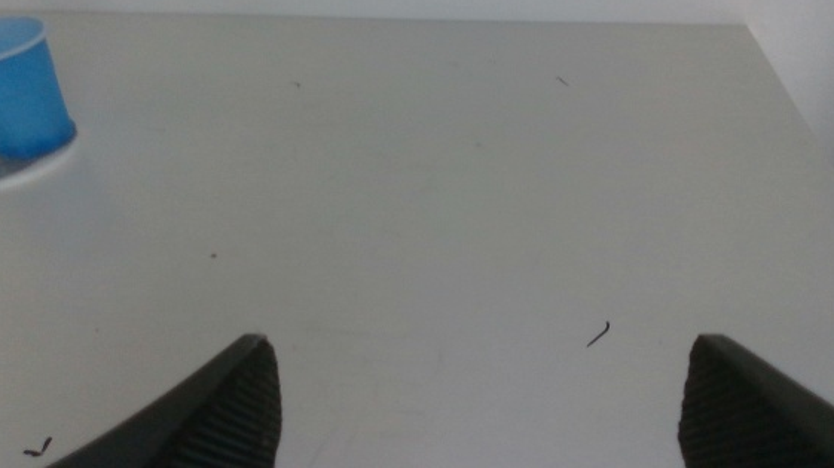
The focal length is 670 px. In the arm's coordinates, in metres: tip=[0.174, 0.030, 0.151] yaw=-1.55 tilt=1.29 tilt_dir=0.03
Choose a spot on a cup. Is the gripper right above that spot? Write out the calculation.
Cup: pixel (17, 86)
Where the gripper would land: below the picture
Offset right in the picture ≈ -0.276 m
Offset up in the picture ≈ 0.293 m
Picture right, in the arm's axes = (cos(yaw), sin(yaw)) = (cos(-1.55), sin(-1.55)) = (0.021, -1.000)
Picture up, in the arm's axes = (-sin(yaw), cos(yaw)) = (1.000, 0.021)
Move = offset right * picture right + offset up * picture up = -0.276 * (0.021, -1.000) + 0.293 * (1.000, 0.021) = (0.287, 0.282) m
Goal = tip + move = (0.174, 0.030) + (0.287, 0.282) = (0.461, 0.312) m
Distance to move = sqrt(0.287^2 + 0.282^2) = 0.402 m
Lined up (within 0.02 m)? 0.402 >= 0.02, so no
